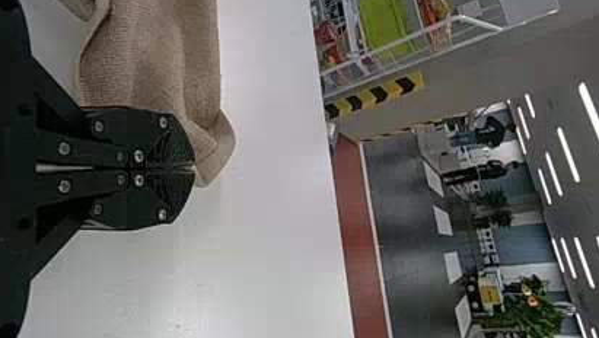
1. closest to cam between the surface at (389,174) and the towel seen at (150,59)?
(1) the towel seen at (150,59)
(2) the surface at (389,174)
(1) the towel seen at (150,59)
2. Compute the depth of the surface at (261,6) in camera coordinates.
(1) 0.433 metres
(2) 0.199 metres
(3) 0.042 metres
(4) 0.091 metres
(1) 0.433 metres
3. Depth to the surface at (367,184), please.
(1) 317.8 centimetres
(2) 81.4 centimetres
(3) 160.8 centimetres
(1) 317.8 centimetres
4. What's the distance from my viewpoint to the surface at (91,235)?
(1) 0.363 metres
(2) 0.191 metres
(2) 0.191 metres
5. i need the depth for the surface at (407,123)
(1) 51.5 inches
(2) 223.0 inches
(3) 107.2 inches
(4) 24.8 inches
(3) 107.2 inches
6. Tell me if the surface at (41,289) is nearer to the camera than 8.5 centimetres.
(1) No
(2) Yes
(1) No
